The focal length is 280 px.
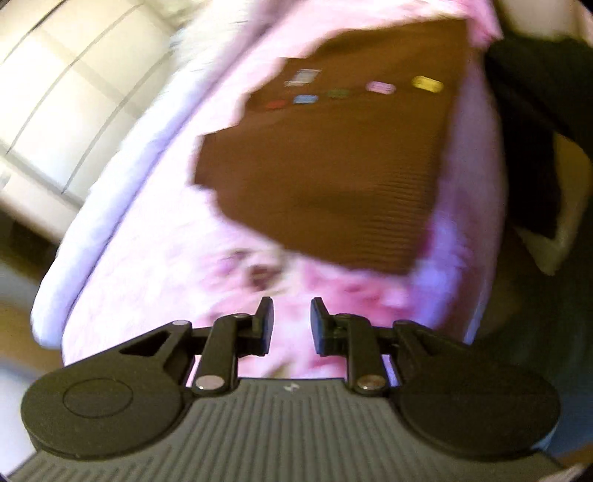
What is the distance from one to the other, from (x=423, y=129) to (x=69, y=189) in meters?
2.031

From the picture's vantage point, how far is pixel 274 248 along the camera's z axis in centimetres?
25.9

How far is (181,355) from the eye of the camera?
75 millimetres

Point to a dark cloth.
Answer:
(537, 122)

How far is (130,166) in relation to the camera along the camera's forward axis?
28.67 inches

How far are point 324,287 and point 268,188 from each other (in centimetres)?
14.8

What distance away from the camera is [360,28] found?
42.6 cm

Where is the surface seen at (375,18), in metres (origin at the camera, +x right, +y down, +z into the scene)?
(0.176, -0.455, 0.425)

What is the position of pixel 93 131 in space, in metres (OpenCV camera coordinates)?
(-1.362, -0.707, 1.416)

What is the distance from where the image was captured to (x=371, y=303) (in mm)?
175

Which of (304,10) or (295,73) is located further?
(304,10)

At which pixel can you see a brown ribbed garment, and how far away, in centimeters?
[325,167], 26.7 centimeters

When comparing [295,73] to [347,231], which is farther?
[295,73]

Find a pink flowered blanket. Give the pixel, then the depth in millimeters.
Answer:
(155,296), 378 millimeters

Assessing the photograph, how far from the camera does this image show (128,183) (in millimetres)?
723

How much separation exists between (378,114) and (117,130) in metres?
1.919

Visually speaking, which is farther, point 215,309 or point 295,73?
point 295,73

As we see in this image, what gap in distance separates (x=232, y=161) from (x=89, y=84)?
1824mm

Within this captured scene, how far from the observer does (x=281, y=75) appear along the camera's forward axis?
1.653 ft

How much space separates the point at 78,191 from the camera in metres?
1.445
